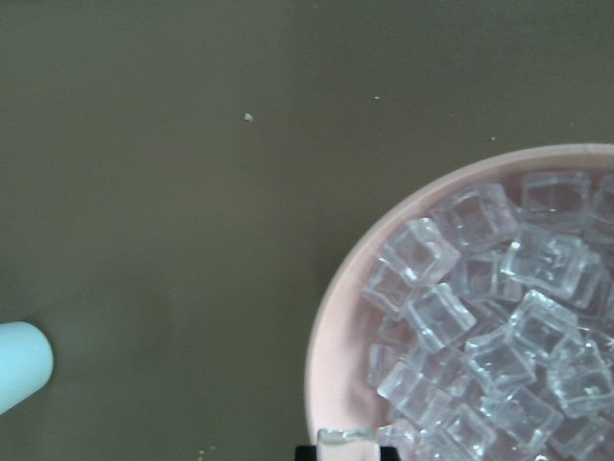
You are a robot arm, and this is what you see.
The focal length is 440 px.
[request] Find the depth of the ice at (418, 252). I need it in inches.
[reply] roughly 7.4 in
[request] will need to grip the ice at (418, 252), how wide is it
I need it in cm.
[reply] roughly 2.8 cm
